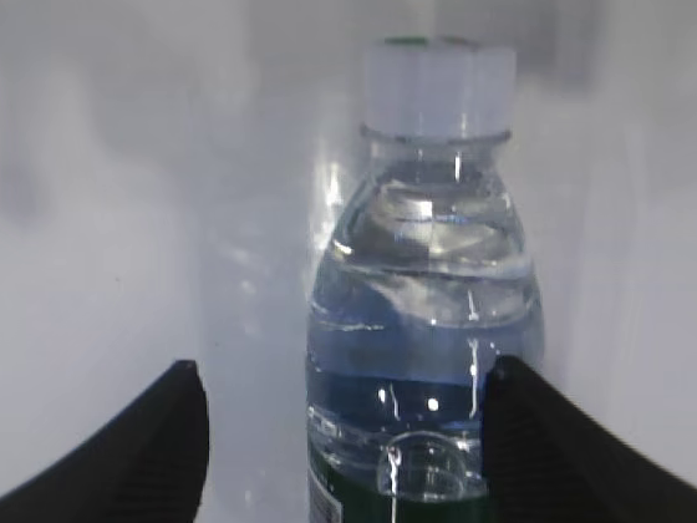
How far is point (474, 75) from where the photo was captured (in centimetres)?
12.0

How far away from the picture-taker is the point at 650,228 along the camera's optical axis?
0.171 m

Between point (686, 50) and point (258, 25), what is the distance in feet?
0.351

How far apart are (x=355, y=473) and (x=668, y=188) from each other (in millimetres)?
112

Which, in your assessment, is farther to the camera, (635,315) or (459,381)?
(635,315)

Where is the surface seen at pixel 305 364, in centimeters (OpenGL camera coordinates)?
(-1.4, -3.3, -19.7)

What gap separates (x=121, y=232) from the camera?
183 mm

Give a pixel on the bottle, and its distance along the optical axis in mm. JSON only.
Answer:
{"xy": [426, 334], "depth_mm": 143}

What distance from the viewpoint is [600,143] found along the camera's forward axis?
0.162m

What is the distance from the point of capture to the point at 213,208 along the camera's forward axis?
0.178m

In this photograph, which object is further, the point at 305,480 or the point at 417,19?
the point at 305,480

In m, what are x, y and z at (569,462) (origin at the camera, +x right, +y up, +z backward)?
(0.029, -0.026, -0.082)

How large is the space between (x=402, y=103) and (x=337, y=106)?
1.77 inches

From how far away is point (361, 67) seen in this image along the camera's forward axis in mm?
158

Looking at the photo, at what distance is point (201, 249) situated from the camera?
18.3 cm

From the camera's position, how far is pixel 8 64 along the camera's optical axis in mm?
165

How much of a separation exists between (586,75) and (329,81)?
66mm

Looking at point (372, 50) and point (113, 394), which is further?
point (113, 394)
